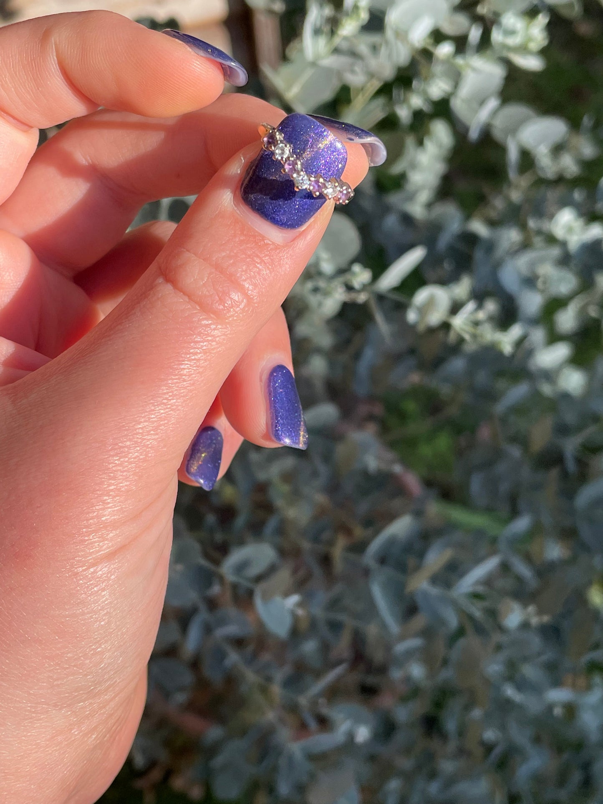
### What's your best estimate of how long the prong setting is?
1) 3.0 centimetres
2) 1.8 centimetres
2

